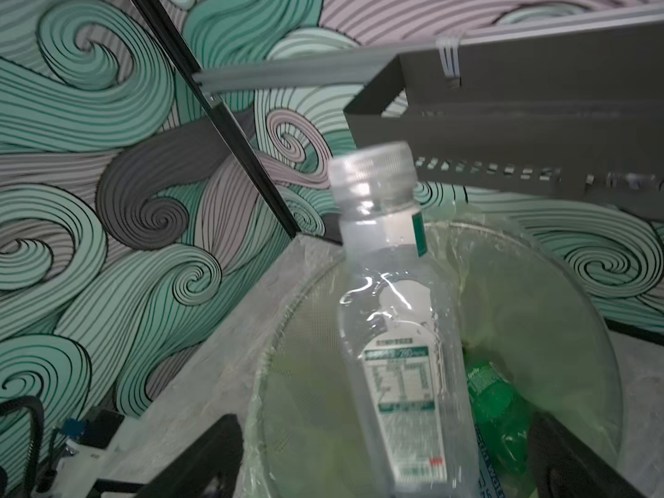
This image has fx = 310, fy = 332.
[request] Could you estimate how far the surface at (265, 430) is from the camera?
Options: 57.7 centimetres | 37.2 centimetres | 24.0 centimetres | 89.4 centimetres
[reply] 24.0 centimetres
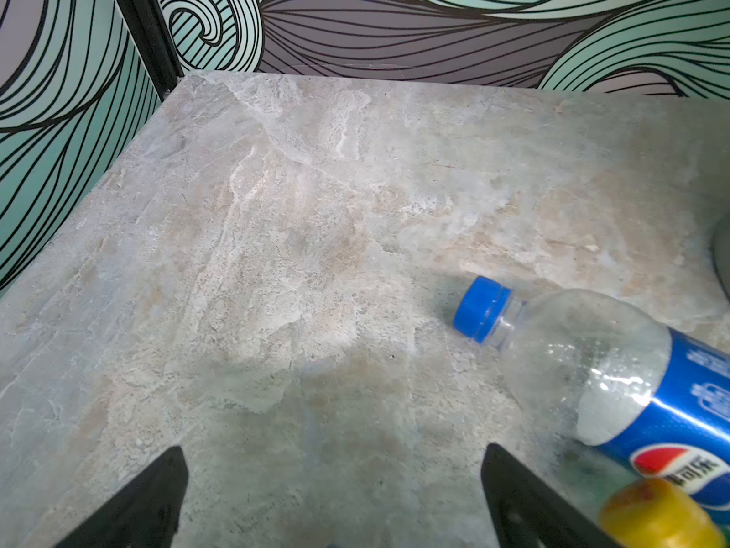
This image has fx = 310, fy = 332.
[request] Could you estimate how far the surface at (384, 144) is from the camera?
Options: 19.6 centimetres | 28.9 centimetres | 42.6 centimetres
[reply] 28.9 centimetres
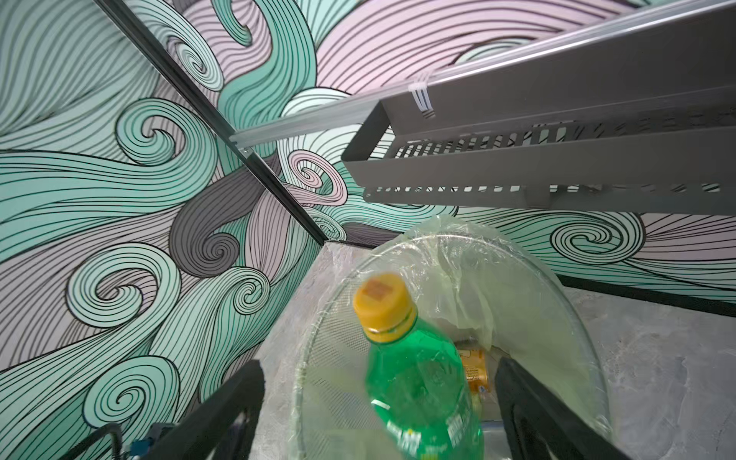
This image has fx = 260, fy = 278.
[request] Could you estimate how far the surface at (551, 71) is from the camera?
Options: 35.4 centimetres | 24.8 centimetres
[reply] 24.8 centimetres
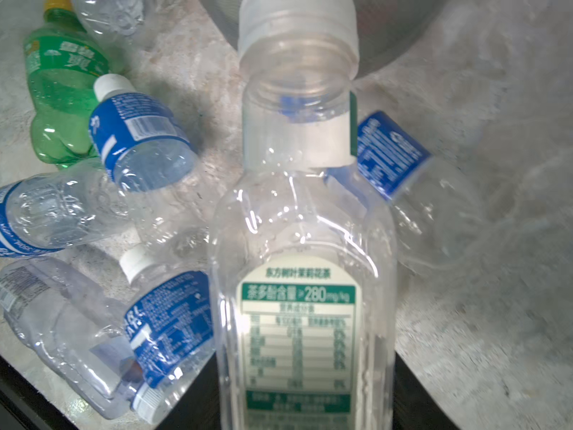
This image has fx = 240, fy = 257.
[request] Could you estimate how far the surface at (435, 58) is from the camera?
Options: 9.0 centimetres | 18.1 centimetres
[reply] 18.1 centimetres
